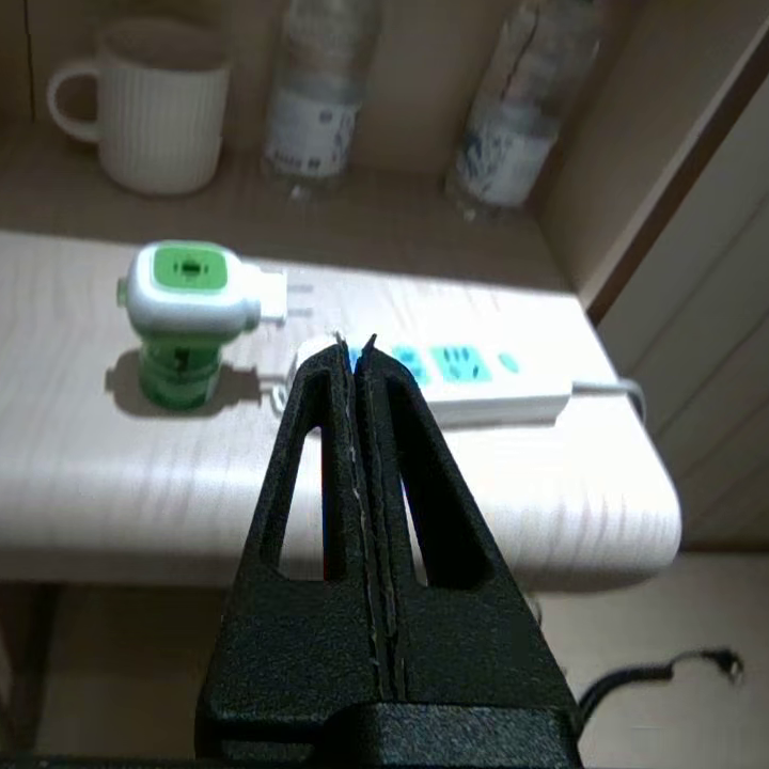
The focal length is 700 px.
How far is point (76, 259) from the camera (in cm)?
45.1
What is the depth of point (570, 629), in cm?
113.8
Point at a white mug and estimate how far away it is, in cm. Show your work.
Location: (158, 67)
Edge pixels: (47, 92), (224, 115)
Apparent size = √((224 - 47)² + (115 - 92)²) = 178 px
Actual size ≈ 12.4 cm
Distance from the camera = focal length · actual size / apparent size = 700 · 12.4 / 178 = 48.8 cm
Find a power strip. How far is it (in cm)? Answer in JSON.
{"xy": [482, 388], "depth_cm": 39.5}
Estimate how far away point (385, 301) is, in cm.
47.9
